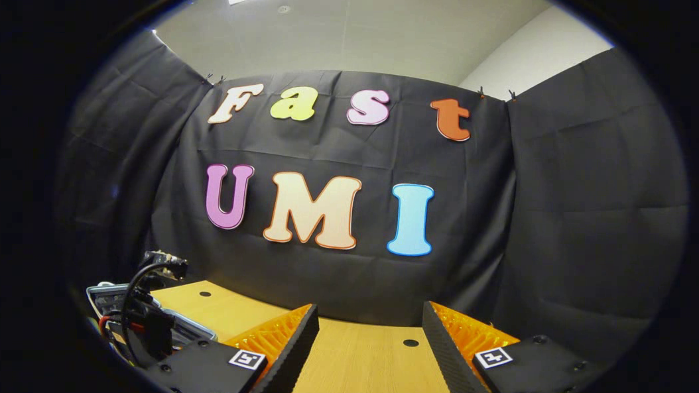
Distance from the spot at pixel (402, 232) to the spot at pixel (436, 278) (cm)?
Around 26.5 cm
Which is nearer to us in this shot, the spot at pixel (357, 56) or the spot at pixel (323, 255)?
The spot at pixel (323, 255)
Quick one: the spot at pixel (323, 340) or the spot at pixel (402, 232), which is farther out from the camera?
The spot at pixel (402, 232)
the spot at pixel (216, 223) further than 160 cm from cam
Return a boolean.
False
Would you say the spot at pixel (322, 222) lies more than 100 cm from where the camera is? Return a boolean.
False
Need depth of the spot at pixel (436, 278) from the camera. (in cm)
Around 76.1 cm
